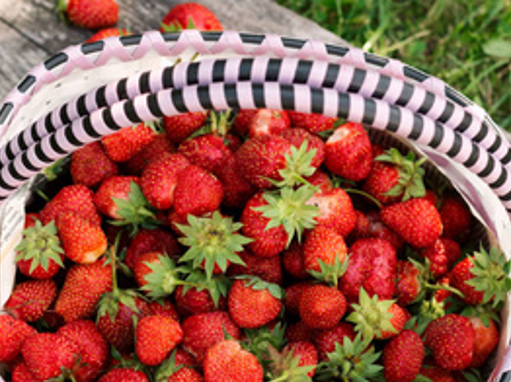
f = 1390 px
(1) depth from camera for the pile of strawberries near x=248, y=301
Measure in inches.
Solution: 29.3 inches
(2) does the camera sit more than 23 inches from pixel x=361, y=176
(yes/no)
Solution: Yes
(3) Where along the depth axis is the ripe strawberry near x=231, y=373, counting from the camera (inches)?
Solution: 28.2 inches
(4) Distance from the pile of strawberries near x=248, y=301 to the ripe strawberry near x=231, y=373 (inches)?
Solution: 1.9 inches
(5) For this image, determine the depth of pixel x=125, y=223. Measure in inches.
Solution: 30.6 inches
(6) Please tell me the depth of pixel x=192, y=336 as seen from the camera. Measure in inches.
Solution: 29.3 inches
